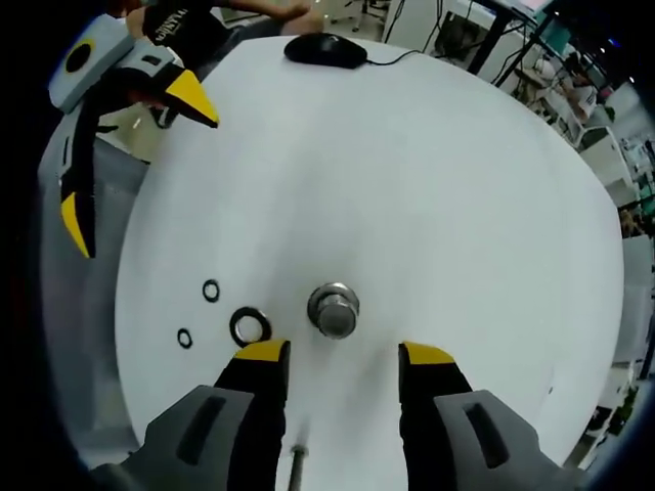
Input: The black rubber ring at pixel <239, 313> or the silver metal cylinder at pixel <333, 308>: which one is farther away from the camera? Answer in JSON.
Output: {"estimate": "black rubber ring"}
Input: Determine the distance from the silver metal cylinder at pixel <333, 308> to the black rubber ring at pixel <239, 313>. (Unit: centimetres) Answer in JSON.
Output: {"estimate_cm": 10}
